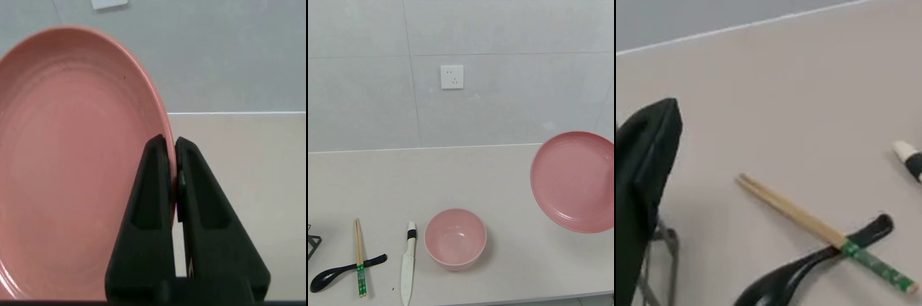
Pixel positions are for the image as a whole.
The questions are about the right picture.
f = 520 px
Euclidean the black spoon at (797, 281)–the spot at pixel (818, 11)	55.4 cm
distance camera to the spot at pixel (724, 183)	54.0 cm
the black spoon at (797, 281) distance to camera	40.1 cm
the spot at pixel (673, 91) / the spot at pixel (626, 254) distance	62.0 cm
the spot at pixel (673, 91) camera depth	70.8 cm
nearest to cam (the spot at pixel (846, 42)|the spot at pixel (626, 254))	the spot at pixel (626, 254)
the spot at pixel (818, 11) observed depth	84.2 cm
